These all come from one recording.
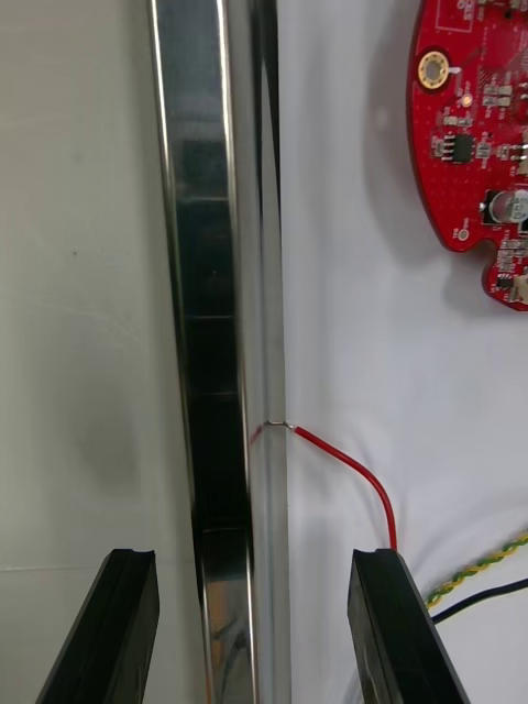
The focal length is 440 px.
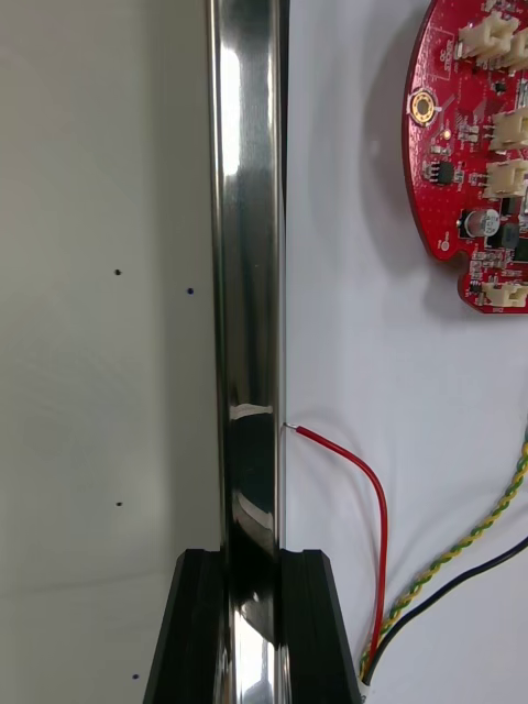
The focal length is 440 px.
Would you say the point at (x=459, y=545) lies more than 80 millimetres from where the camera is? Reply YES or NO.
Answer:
YES
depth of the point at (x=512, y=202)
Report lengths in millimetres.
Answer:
146
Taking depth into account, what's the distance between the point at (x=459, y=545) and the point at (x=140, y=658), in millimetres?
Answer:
134
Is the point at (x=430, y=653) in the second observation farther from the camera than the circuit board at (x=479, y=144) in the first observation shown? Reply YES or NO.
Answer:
YES
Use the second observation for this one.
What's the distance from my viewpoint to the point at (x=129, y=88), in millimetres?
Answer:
116
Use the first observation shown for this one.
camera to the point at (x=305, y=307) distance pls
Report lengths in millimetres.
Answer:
104
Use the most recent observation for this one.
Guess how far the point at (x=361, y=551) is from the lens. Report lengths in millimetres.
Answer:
172
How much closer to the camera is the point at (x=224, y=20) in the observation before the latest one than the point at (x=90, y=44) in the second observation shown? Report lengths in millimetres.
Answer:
49
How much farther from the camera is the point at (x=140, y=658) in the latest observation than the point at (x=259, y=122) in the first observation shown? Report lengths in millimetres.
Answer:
64
